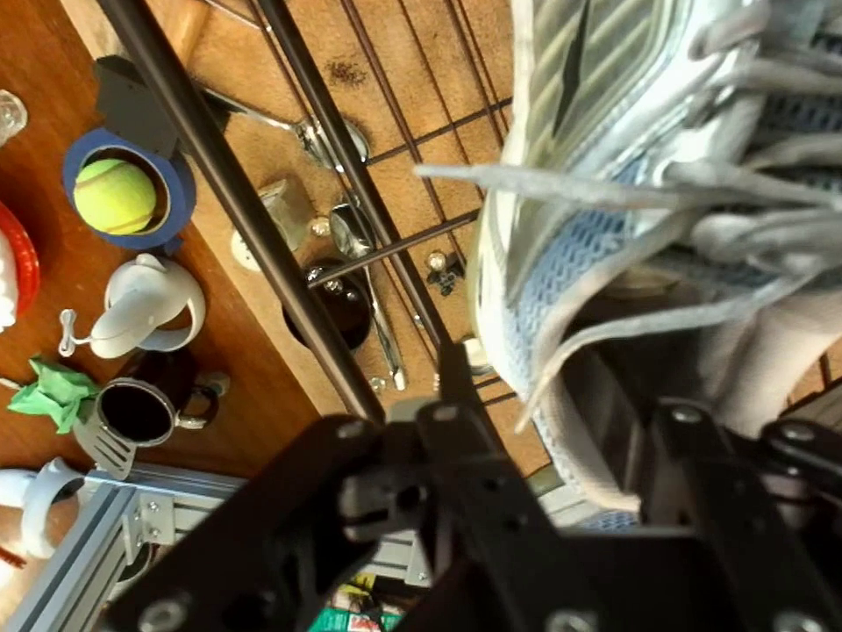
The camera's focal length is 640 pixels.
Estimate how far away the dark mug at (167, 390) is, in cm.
58.5
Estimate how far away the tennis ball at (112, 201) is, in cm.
52.8
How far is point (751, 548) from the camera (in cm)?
8.3
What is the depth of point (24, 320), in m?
0.647
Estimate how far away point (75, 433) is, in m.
0.687
